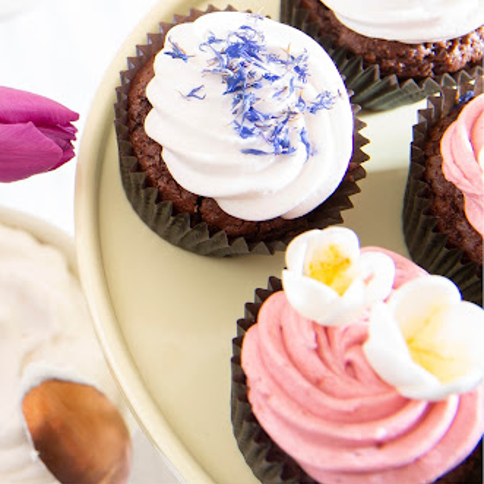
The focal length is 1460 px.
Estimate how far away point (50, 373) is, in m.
0.505
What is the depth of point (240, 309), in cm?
43.2
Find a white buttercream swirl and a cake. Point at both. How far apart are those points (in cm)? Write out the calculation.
White buttercream swirl: at (222, 142), depth ≈ 41.5 cm
Cake: at (236, 135), depth ≈ 41.4 cm
Offset in the image plane ≈ 0.4 cm
Depth offset = 41.5 - 41.4 = 0.1 cm
Distance = √(offset in the image plane² + depth offset²) = √(0.4² + 0.1²) = 0.4 cm
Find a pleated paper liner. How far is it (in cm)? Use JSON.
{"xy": [193, 225], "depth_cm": 43.5}
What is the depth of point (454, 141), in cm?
42.6
